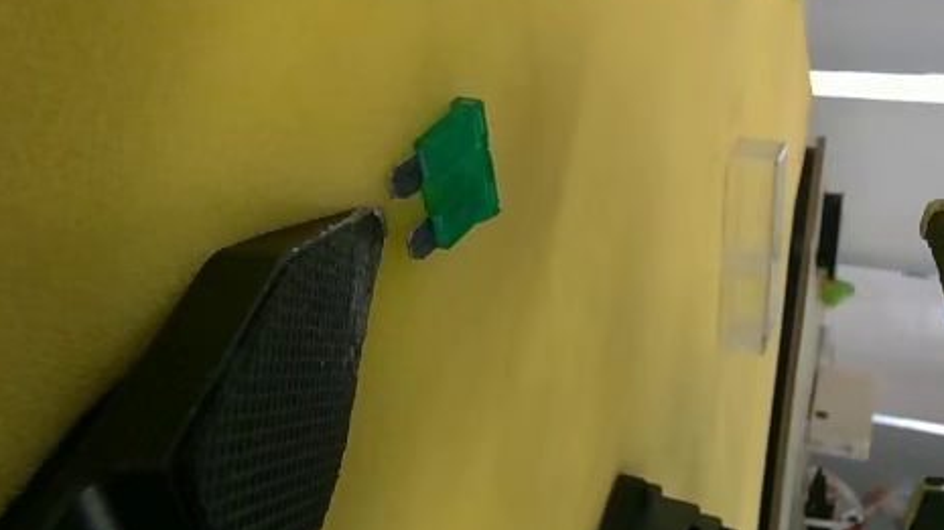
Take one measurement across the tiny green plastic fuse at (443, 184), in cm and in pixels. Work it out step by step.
Actual size ≈ 1.8 cm
Opposite edges: (434, 122), (453, 246)
Size in pixels = √((453 − 434)² + (246 − 122)²) = 125 px
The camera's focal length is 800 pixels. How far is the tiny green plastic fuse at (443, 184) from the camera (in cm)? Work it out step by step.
Depth = focal length × actual size / size in pixels = 800 × 1.8 / 125 = 11.5 cm
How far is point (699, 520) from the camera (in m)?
0.22
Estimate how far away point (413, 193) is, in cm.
10.8
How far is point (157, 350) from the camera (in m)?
0.06
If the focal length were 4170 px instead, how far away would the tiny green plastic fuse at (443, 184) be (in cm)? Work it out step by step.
Depth = focal length × actual size / size in pixels = 4170 × 1.8 / 125 = 60.0 cm
